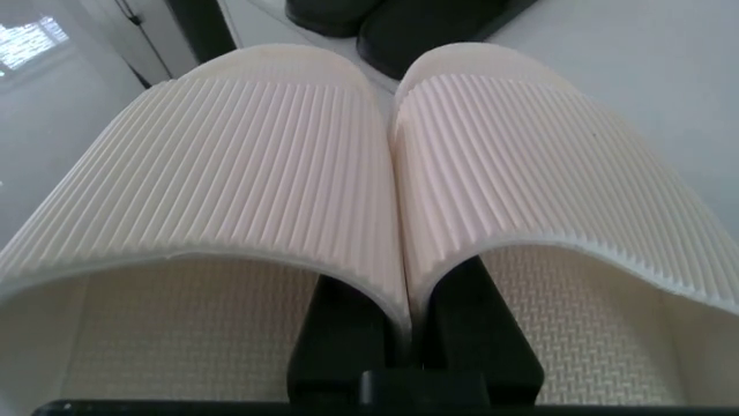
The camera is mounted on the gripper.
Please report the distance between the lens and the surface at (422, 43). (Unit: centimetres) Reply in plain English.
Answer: Relative to the camera, the surface at (422, 43) sits at a depth of 35.1 cm.
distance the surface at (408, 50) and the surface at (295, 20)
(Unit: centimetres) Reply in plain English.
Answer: The surface at (295, 20) lies at a distance from the surface at (408, 50) of about 14.0 cm.
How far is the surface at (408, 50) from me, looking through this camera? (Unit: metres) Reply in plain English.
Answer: In camera coordinates, the surface at (408, 50) has a depth of 0.348 m.
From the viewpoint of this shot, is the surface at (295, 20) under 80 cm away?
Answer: yep
